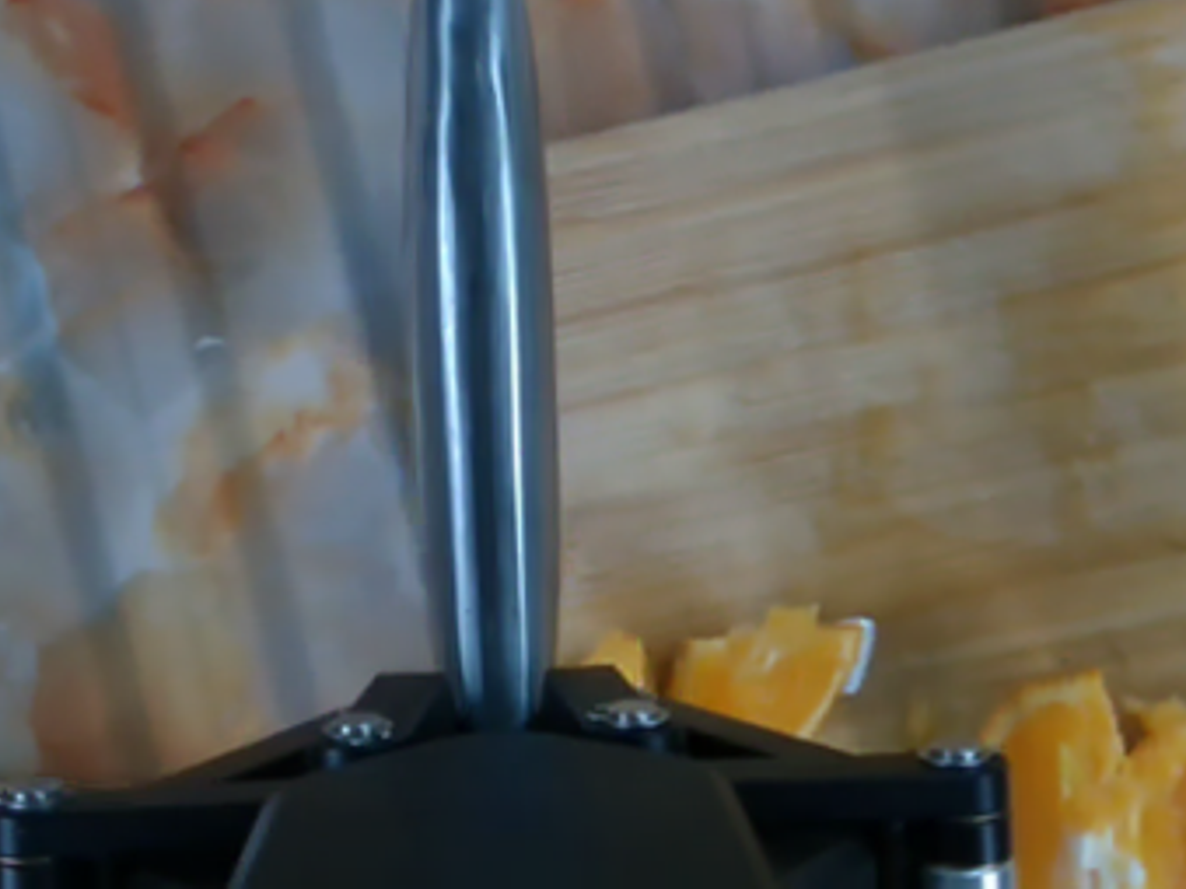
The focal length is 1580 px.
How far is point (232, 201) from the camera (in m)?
0.37
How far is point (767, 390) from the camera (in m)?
0.35
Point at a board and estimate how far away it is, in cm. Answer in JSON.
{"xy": [1093, 316], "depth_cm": 34.7}
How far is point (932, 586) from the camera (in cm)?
35.1
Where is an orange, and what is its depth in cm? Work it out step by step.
Pixel: (764, 677)
Opposite edges: (695, 641), (850, 686)
Span in pixels = √((850 − 695)² + (686 − 641)²) = 161 px
Physical span ≈ 3.3 cm
Distance from the camera = focal length × physical span / span in pixels = 1580 × 3.3 / 161 = 32.4 cm
